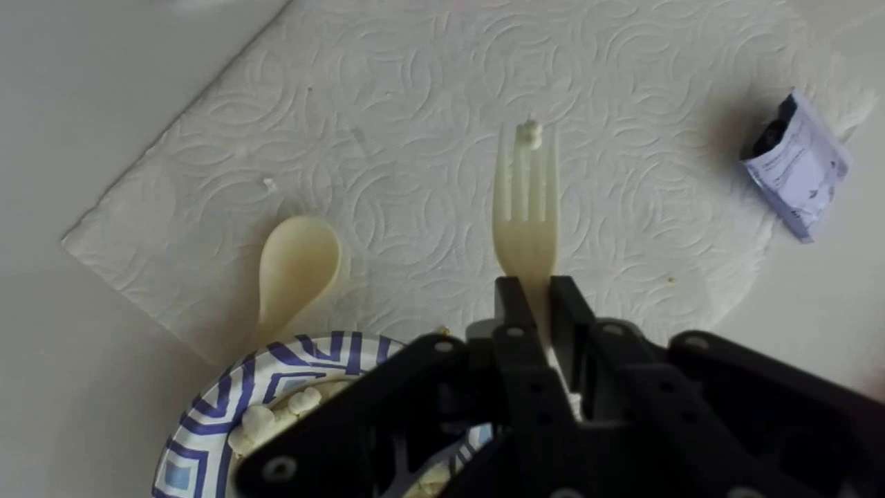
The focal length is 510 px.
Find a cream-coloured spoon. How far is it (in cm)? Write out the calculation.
Location: (299, 261)
Opposite edges: (258, 280), (326, 288)
Span in pixels = sqrt((326 - 258)**2 + (288 - 280)**2) = 68 px
True span ~ 3.1 cm
Depth = focal length * true span / span in pixels = 510 * 3.1 / 68 = 23.2 cm
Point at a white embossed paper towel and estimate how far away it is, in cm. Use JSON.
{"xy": [339, 130], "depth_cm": 25.5}
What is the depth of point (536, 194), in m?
0.175
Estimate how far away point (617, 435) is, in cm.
9.5
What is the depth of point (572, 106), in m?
0.274
